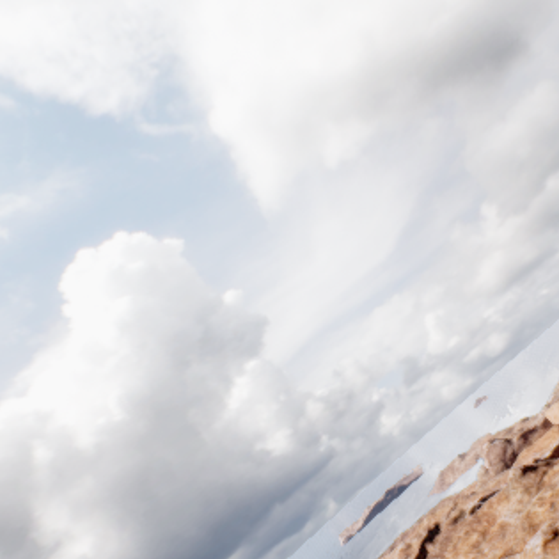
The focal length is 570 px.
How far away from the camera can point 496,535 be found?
52016 millimetres

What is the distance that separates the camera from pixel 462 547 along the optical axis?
54.7 m

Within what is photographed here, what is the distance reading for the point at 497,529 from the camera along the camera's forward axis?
174 feet

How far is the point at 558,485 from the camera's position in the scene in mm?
43136

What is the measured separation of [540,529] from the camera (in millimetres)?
38114
